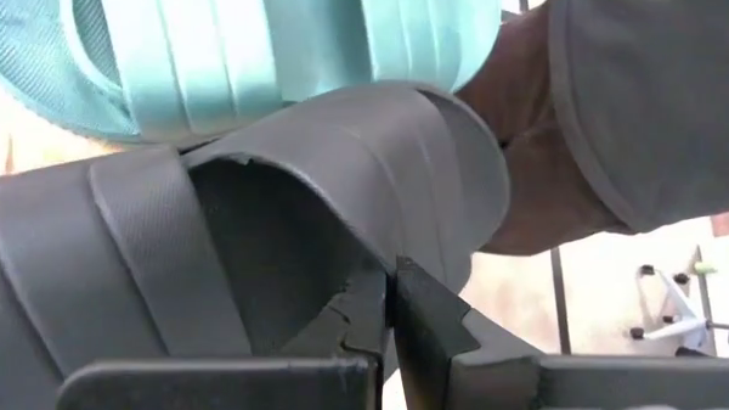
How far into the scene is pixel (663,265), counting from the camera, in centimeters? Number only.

230

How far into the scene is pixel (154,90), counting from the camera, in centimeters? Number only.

19

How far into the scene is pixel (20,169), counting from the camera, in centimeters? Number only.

31

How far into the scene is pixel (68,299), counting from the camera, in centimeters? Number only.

9

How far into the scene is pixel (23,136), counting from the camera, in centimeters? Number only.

32

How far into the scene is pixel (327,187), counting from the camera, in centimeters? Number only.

9

